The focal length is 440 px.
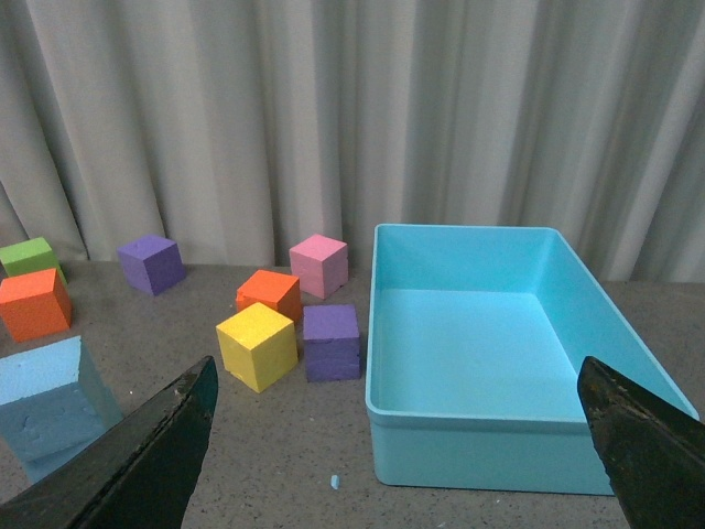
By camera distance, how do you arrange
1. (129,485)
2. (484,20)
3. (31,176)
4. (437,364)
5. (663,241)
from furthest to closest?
(663,241), (31,176), (484,20), (437,364), (129,485)

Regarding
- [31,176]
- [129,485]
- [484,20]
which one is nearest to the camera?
[129,485]

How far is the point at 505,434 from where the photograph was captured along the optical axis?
0.314 meters

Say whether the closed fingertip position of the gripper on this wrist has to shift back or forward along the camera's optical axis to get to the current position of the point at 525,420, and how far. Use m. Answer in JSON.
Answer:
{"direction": "forward", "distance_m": 0.203}

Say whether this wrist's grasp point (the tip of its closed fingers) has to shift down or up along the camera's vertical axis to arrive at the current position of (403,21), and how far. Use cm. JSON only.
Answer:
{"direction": "up", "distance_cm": 33.0}

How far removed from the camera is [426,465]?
1.130ft

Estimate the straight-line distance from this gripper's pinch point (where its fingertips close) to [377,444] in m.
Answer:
0.264

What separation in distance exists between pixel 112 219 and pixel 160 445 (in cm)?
68.5

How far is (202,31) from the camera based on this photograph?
0.535 m

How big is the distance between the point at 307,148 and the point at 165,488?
0.579 metres

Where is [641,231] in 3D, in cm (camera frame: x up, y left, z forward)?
(5.7, -43.7, 65.8)

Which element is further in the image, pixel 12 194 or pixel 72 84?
pixel 12 194

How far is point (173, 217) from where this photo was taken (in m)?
0.691

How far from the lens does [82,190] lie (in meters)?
0.666

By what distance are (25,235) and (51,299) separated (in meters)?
0.233

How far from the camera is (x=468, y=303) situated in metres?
0.606

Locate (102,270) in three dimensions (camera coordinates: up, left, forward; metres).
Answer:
(-0.001, 0.400, 0.696)

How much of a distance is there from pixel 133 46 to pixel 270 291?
14.92 inches

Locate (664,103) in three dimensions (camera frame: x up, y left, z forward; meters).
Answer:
(0.225, -0.420, 0.585)

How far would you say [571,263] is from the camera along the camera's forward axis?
1.696 feet

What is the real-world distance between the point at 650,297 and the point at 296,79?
582 mm

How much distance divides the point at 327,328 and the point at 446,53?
1.329 feet

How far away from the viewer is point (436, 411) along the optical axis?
43.7cm

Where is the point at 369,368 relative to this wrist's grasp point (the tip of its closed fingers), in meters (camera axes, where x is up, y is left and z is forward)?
(-0.055, -0.005, 0.243)

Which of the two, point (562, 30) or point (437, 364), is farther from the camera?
point (562, 30)

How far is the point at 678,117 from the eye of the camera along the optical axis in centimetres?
57.5
